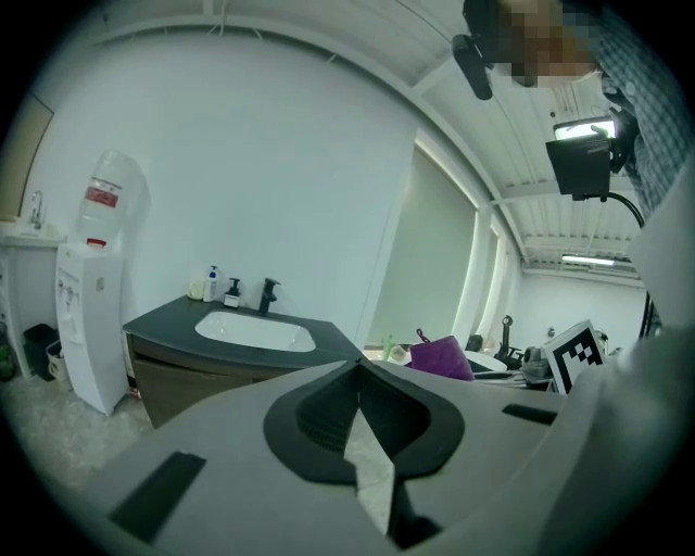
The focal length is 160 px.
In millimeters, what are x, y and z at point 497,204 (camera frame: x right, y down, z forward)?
(2550, -1300, 2163)

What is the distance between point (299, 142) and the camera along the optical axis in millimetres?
783

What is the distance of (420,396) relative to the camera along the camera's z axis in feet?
0.201

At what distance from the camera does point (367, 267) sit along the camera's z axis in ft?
3.544

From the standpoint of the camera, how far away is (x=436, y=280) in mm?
1691

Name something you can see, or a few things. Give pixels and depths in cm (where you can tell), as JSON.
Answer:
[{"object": "cabinet", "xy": [185, 379]}, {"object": "black tap", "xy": [265, 293], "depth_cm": 72.3}]

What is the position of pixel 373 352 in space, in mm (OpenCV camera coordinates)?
(199, 706, 1483)

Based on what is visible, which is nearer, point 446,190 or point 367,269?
point 367,269

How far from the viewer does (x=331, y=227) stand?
0.939m

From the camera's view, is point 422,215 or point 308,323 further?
point 422,215

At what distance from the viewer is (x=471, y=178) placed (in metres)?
1.666

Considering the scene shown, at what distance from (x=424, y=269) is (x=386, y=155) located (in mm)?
1088

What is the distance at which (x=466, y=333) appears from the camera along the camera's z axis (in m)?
2.143

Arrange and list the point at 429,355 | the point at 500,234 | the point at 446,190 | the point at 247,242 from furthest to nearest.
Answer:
the point at 500,234 > the point at 446,190 > the point at 247,242 > the point at 429,355

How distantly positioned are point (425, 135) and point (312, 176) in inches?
53.14

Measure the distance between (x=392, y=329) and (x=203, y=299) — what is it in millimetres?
1417

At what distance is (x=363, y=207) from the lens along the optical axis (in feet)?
3.338

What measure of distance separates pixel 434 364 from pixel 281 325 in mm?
739
